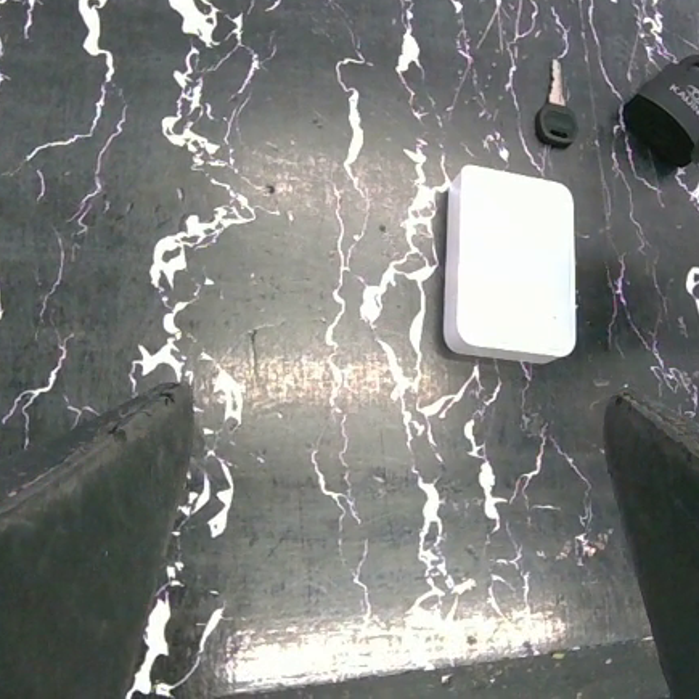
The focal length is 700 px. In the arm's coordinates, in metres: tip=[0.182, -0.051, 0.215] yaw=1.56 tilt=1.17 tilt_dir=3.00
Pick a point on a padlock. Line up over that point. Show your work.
Padlock: at (672, 108)
Spot straight below the gripper: (272, 465)
Offset right in the picture ≈ 0.233 m
Offset up in the picture ≈ 0.225 m
Picture right, in the arm's axes = (cos(yaw), sin(yaw)) = (cos(1.56), sin(1.56)) = (0.011, 1.000)
Picture up, in the arm's axes = (-sin(yaw), cos(yaw)) = (-1.000, 0.011)
Move = offset right × picture right + offset up × picture up = 0.233 × (0.011, 1.000) + 0.225 × (-1.000, 0.011) = (-0.222, 0.235) m
Goal = tip + move = (0.182, -0.051) + (-0.222, 0.235) = (-0.040, 0.184) m
Distance to move = √((-0.222)² + 0.235²) = 0.323 m
Lined up to begin with (within 0.02 m)? 0.323 ≥ 0.02, so no
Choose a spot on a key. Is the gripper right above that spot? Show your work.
Key: at (553, 124)
Spot straight below the gripper: (272, 465)
Offset right in the picture ≈ 0.161 m
Offset up in the picture ≈ 0.213 m
Picture right, in the arm's axes = (cos(yaw), sin(yaw)) = (cos(1.56), sin(1.56)) = (0.011, 1.000)
Picture up, in the arm's axes = (-sin(yaw), cos(yaw)) = (-1.000, 0.011)
Move = offset right × picture right + offset up × picture up = 0.161 × (0.011, 1.000) + 0.213 × (-1.000, 0.011) = (-0.211, 0.163) m
Goal = tip + move = (0.182, -0.051) + (-0.211, 0.163) = (-0.029, 0.112) m
Distance to move = √((-0.211)² + 0.163²) = 0.267 m
Lined up (within 0.02 m)? 0.267 ≥ 0.02, so no
